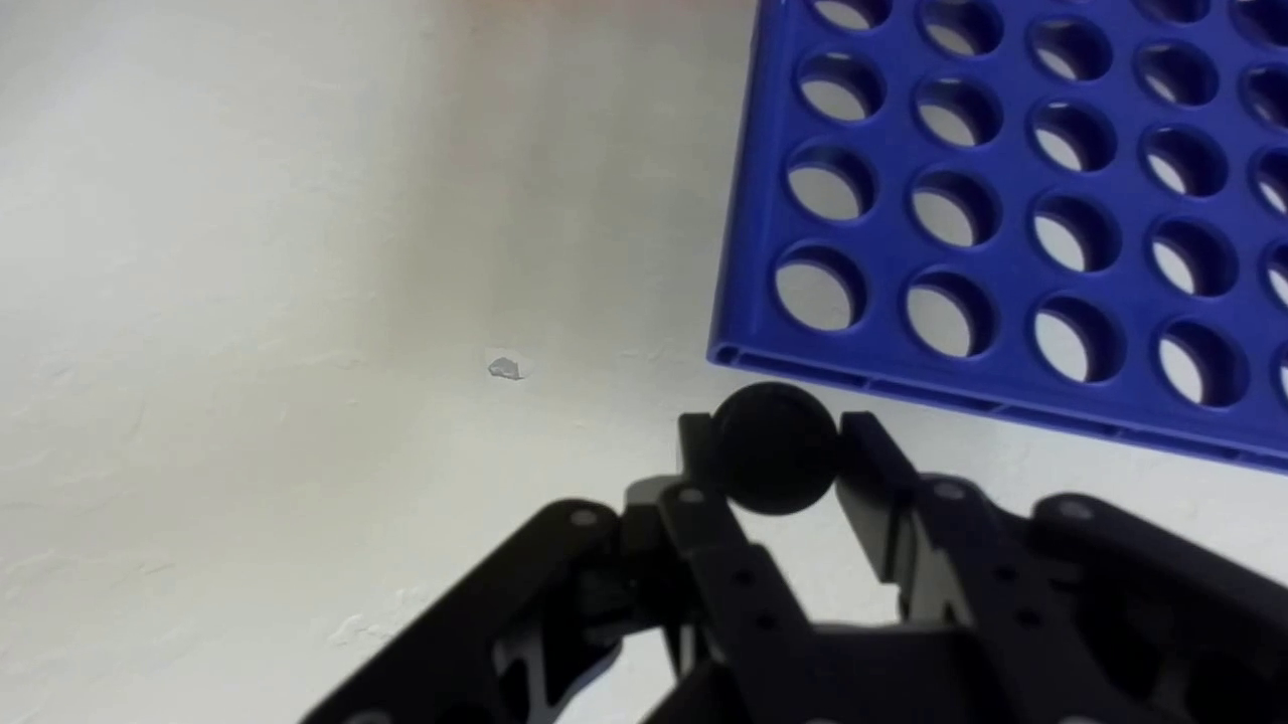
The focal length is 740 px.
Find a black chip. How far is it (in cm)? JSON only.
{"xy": [775, 449], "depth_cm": 16.8}
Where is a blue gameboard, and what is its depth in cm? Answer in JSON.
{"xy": [1008, 274], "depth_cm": 19.5}
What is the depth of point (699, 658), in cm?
9.9
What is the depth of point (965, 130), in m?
0.216
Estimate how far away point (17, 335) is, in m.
0.277
